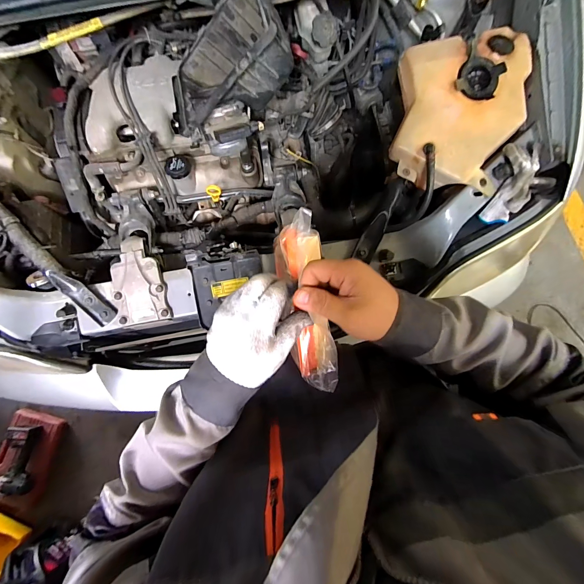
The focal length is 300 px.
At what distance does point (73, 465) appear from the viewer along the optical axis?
4.750ft

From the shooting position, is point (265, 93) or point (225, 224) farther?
point (225, 224)

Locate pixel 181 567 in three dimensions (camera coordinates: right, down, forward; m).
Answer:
(-0.082, 0.204, 0.224)

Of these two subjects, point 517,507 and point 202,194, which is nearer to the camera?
point 517,507

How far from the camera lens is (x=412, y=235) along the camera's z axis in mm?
662

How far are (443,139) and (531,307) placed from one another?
147.8 cm

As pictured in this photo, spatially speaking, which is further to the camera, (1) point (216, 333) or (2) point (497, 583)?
(1) point (216, 333)

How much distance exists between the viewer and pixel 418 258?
66.8 centimetres

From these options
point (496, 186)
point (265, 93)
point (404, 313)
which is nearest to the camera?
point (404, 313)

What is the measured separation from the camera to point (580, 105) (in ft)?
1.912

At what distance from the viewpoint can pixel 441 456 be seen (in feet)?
0.788

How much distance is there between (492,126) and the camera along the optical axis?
59.2 cm

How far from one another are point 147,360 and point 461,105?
970mm

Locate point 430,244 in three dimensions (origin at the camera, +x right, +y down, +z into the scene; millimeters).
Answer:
(307, -106, 655)

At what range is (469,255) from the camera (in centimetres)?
64.3

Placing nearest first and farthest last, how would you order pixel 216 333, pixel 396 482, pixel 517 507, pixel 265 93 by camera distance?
pixel 517 507
pixel 396 482
pixel 216 333
pixel 265 93

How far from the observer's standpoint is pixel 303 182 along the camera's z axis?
0.729 metres

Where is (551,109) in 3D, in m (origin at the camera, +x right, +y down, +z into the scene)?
(0.534, -0.376, 0.604)

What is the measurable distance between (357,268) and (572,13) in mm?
762

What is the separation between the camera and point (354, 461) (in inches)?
8.47

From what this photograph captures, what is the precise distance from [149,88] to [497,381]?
85.1cm

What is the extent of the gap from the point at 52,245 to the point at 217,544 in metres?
0.704

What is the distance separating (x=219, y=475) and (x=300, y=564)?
0.151 metres
